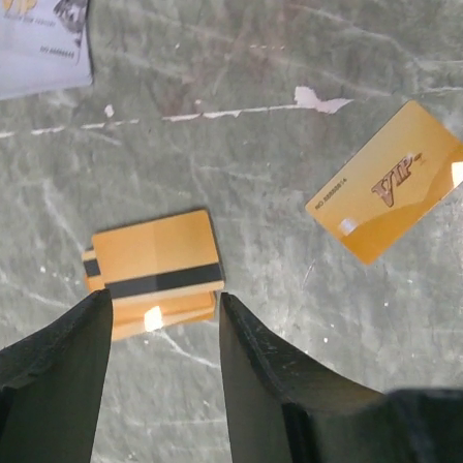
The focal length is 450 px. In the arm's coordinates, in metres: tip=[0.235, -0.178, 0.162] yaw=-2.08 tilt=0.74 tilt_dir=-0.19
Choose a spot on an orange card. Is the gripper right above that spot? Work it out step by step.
Orange card: pixel (413, 162)
Where the gripper would land: (239, 234)
Offset right in the picture ≈ 0.101 m
Offset up in the picture ≈ 0.047 m
Picture right, in the arm's axes = (cos(yaw), sin(yaw)) = (cos(-2.08), sin(-2.08)) = (-0.487, -0.873)
Picture up, in the arm's axes = (-sin(yaw), cos(yaw)) = (0.873, -0.487)
Move = offset right · picture right + offset up · picture up = 0.101 · (-0.487, -0.873) + 0.047 · (0.873, -0.487) = (-0.008, -0.111) m
Goal = tip + move = (0.235, -0.178) + (-0.008, -0.111) = (0.227, -0.289) m
Distance to move = √((-0.008)² + (-0.111)²) = 0.111 m
Lined up (within 0.02 m)? 0.111 ≥ 0.02, so no
